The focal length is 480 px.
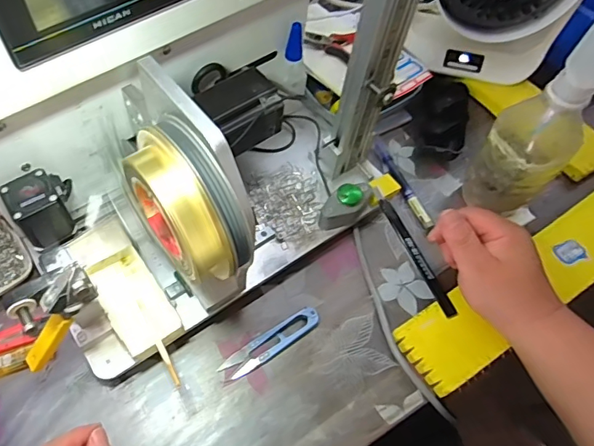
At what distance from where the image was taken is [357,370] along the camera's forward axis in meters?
0.435

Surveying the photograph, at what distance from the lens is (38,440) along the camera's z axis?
369mm

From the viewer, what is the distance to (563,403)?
404mm

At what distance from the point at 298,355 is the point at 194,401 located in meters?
0.101

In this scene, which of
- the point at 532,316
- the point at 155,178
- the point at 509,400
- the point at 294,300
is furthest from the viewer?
the point at 509,400

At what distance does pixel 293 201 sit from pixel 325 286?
9.2cm

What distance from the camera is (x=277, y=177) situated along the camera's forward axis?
0.510 m

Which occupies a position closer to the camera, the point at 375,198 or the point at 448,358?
the point at 448,358

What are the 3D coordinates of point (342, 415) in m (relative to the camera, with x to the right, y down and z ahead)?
(0.037, 0.165, 0.413)

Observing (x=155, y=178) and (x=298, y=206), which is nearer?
(x=155, y=178)

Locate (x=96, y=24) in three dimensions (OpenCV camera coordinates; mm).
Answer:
(-130, -128, 296)

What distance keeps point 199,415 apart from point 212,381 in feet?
0.101

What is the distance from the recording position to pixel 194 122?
294 mm

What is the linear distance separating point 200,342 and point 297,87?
0.291 metres

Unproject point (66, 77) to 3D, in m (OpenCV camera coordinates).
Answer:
(-0.174, -0.109, 0.341)

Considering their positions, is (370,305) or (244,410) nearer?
(244,410)

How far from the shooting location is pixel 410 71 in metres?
0.578

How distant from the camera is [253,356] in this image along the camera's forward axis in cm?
43.0

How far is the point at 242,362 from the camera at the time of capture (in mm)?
426

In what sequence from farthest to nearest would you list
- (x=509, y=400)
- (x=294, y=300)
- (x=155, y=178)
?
(x=509, y=400) → (x=294, y=300) → (x=155, y=178)

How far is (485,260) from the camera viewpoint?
408 millimetres

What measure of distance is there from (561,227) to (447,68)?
0.225 meters

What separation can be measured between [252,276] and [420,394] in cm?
17.7
